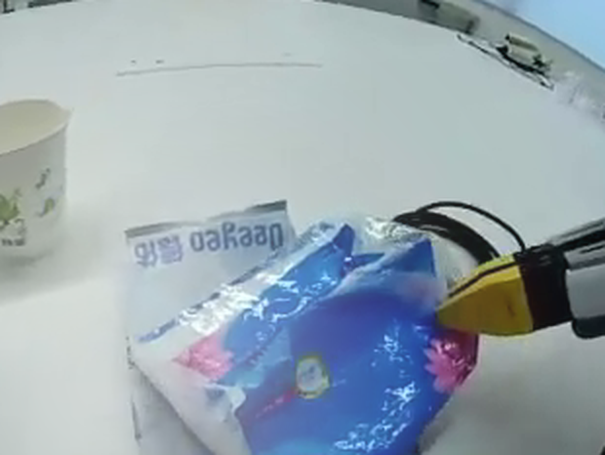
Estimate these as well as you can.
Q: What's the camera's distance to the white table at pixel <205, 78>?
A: 46.8 centimetres
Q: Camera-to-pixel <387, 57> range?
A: 74.4 centimetres
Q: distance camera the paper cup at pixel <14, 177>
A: 17.2 centimetres
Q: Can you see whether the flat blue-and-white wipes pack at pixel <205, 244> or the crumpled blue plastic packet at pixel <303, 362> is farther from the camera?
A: The flat blue-and-white wipes pack
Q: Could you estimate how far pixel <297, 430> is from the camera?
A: 14.1 centimetres
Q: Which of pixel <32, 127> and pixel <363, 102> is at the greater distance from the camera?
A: Pixel <363, 102>
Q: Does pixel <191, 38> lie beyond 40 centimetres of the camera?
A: Yes
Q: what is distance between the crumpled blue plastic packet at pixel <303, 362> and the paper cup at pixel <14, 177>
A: 16.7 centimetres
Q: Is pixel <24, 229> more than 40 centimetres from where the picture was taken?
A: No
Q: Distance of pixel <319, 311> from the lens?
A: 16.8 centimetres
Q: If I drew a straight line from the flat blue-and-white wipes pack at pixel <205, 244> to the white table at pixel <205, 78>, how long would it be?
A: 31.2 centimetres
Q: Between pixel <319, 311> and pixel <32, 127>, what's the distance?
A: 18.6 centimetres
